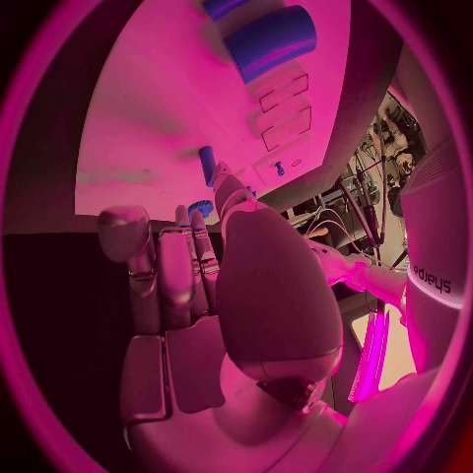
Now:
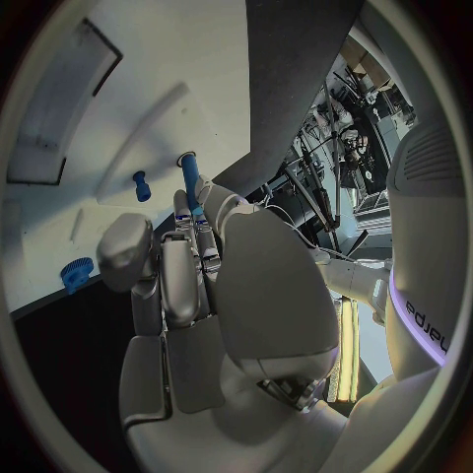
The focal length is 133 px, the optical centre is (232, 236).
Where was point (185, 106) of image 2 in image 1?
[305, 140]
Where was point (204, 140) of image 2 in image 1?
[304, 155]
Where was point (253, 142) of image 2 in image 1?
[324, 159]
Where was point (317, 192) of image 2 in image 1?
[367, 209]
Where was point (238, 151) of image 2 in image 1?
[315, 164]
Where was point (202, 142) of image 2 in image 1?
[303, 156]
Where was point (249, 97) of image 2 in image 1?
[328, 137]
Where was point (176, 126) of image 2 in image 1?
[299, 147]
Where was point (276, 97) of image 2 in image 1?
[341, 136]
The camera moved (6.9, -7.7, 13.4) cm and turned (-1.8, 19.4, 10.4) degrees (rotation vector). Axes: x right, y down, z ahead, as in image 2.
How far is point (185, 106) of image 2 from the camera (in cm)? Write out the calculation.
Same point in image 1: (305, 140)
Lens distortion: too large to triangulate
Depth by eye ≈ 8.1 cm
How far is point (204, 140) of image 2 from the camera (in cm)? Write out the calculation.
Same point in image 1: (304, 155)
Lens distortion: too large to triangulate
Depth by eye ≈ 12.9 cm
